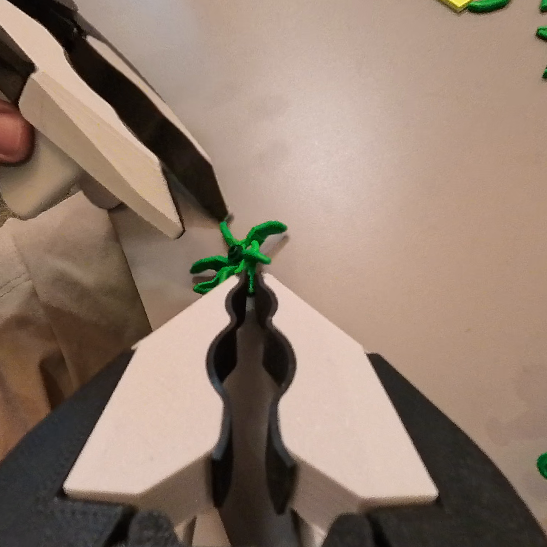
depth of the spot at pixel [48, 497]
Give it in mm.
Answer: That's 58mm.
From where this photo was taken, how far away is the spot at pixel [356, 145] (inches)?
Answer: Somewhere near 7.3in.
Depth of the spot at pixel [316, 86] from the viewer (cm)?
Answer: Roughly 20.7cm.
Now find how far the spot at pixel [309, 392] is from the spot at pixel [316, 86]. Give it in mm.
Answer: Estimated: 171mm.
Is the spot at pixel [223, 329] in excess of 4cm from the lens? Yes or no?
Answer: Yes.
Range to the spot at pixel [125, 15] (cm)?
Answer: Roughly 26.8cm.
